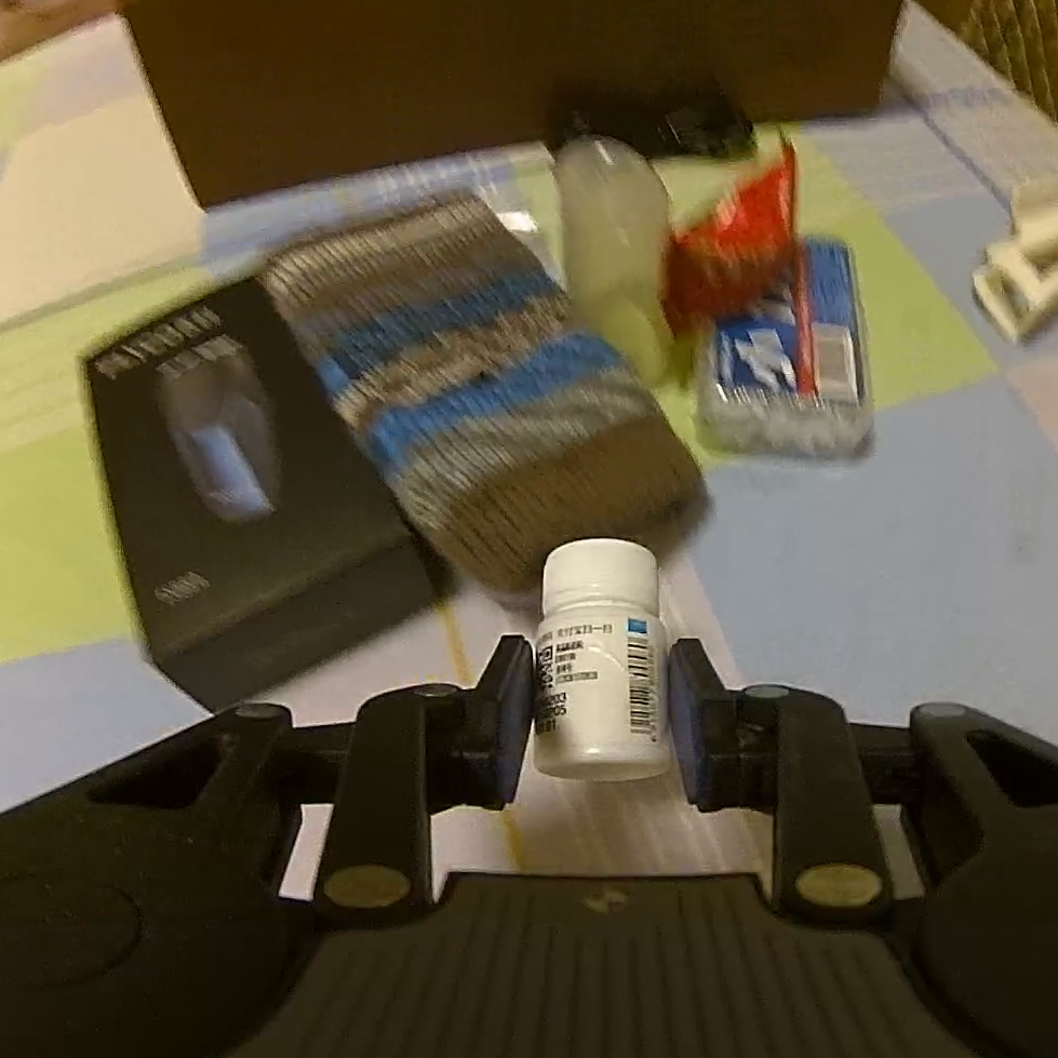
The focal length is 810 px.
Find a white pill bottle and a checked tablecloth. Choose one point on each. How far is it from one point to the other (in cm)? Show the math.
White pill bottle: at (599, 664), depth ≈ 13.6 cm
Checked tablecloth: at (1004, 489), depth ≈ 26.5 cm
Gap in the image plane ≈ 14.8 cm
Depth gap = 26.5 − 13.6 = 12.9 cm
Total distance = √(gap in the image plane² + depth gap²) = √(14.8² + 12.9²) = 19.6 cm
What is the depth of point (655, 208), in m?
0.237
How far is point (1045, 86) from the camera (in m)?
0.761
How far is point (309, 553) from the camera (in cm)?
20.2
